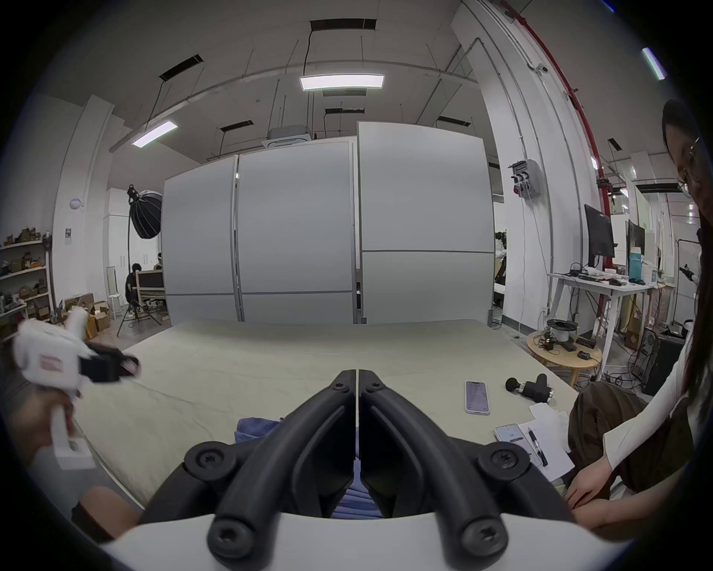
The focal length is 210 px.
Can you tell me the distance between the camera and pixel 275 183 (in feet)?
4.899

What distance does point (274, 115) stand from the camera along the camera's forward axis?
4.793 metres

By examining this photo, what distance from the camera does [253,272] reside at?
160.0cm

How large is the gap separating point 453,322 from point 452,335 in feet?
0.659

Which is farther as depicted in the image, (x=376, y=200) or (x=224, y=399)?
(x=376, y=200)

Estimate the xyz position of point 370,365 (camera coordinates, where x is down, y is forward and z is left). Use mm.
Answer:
(302, 767, -53)

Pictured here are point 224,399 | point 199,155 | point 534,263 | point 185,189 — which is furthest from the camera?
point 199,155

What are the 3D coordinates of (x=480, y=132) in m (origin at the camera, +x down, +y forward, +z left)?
(-5.465, 5.348, -4.435)

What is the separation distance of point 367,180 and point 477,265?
1.145 meters

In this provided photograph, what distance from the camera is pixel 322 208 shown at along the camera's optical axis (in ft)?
5.039

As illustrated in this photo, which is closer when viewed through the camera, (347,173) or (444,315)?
(347,173)

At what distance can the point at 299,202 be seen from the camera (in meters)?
1.524

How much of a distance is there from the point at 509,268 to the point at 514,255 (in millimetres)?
186

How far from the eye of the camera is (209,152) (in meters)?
5.912

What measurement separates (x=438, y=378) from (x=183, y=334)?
52.62 inches

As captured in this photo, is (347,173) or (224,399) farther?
(347,173)

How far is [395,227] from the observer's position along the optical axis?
5.094ft

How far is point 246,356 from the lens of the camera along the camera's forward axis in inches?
31.79

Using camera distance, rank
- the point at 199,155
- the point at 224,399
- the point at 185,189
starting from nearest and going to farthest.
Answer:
the point at 224,399, the point at 185,189, the point at 199,155

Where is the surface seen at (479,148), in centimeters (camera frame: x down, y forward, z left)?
(-126.0, 145.4, -112.8)

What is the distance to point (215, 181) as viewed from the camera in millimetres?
1454

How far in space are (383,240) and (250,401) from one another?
1.353 metres

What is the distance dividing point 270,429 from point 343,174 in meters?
1.634
